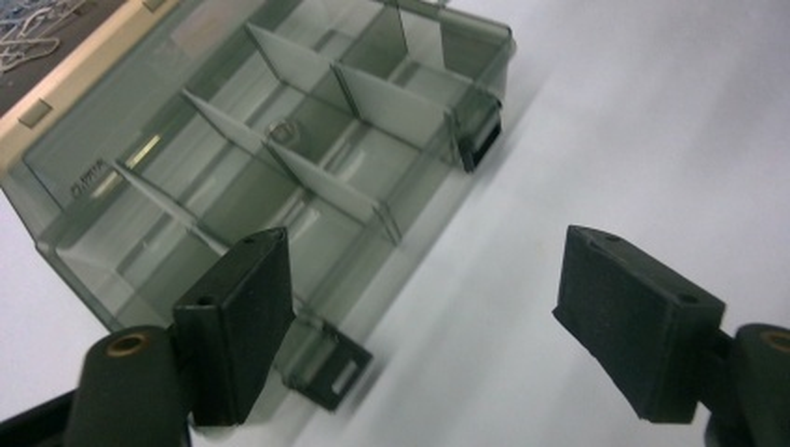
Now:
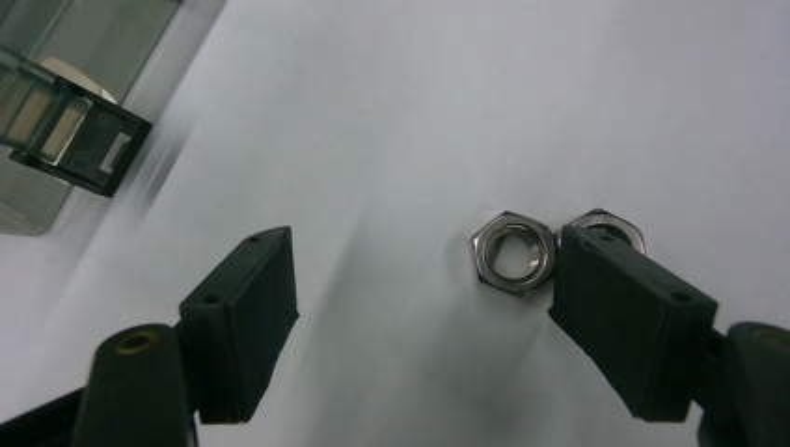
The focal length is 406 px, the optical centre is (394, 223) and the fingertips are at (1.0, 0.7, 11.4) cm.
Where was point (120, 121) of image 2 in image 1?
[350, 351]
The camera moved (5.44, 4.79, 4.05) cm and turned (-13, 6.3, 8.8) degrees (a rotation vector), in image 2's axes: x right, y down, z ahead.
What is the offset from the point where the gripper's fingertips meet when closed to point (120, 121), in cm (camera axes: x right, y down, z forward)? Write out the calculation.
In image 1: (350, 351)
Lens distortion: small
Without the rotation = (350, 351) rotated by (13, -6.3, -8.8) degrees = (320, 265)
Parallax in x = 320 − 120 = 200 px
Pixels from centre = 320 − 394 = -74 px
Depth = (focal length × move right − pixels from centre × move ahead) ÷ parallax = (406 × 5.44 − (-74) × 4.05) ÷ 200 = (2208.64 − (-299.7)) ÷ 200 = 2508.34 ÷ 200 = 12.5 cm
Right of the camera = (x − centre x) × depth ÷ focal length = (120 − 394) × 12.5 ÷ 406 = -8.4 cm
Down from the camera = (y − centre y) × depth ÷ focal length = (121 − 223) × 12.5 ÷ 406 = -3.1 cm
Offset = (right, down, depth) − fingertips = (-8.4, -3.1, 12.5) − (1.0, 0.7, 11.4) = (-9.4, -3.8, 1.1) cm
Would the fingertips close on that exact spot? no
